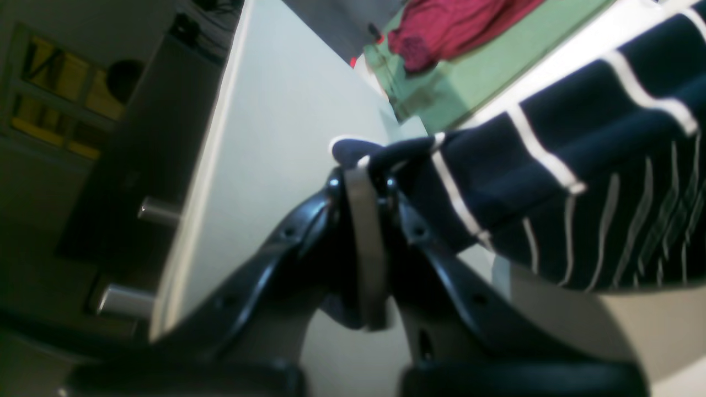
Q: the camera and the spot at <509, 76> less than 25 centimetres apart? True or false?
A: False.
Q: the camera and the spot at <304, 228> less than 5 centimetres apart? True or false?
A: False.
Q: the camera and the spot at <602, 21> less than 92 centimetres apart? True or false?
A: True.
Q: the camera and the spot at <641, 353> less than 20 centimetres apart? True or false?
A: False.
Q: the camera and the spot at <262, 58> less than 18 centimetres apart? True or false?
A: False.
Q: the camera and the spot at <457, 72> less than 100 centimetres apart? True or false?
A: True.
